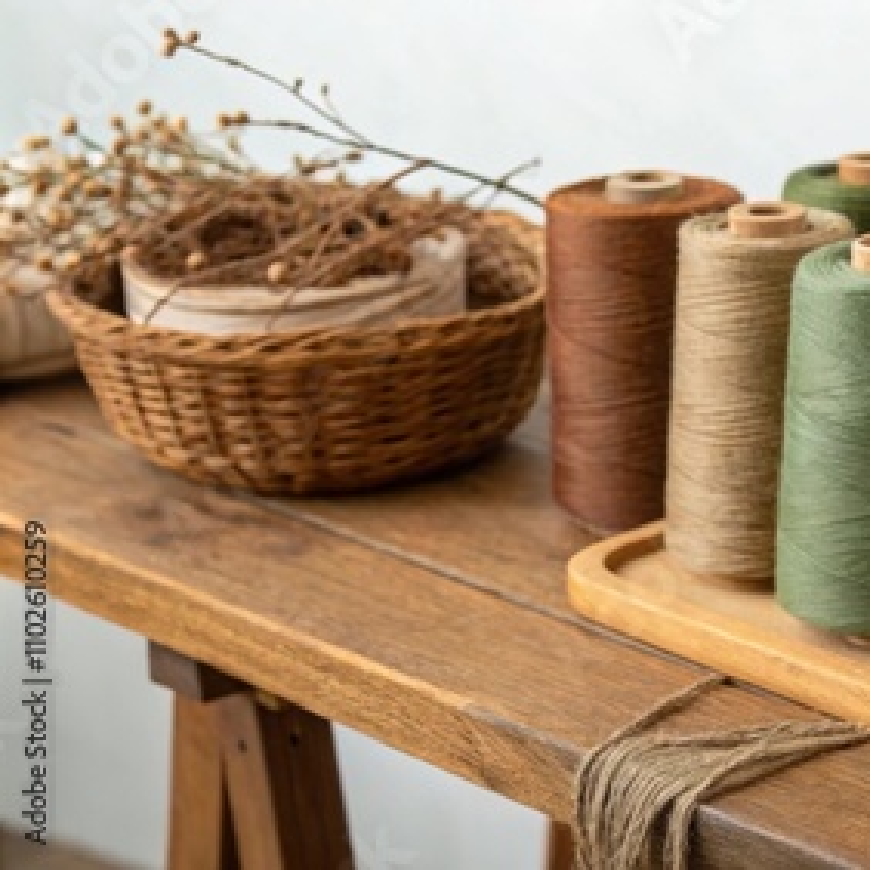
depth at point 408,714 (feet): 5.4
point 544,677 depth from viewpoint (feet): 5.4
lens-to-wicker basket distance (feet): 6.0
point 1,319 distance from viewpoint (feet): 6.6
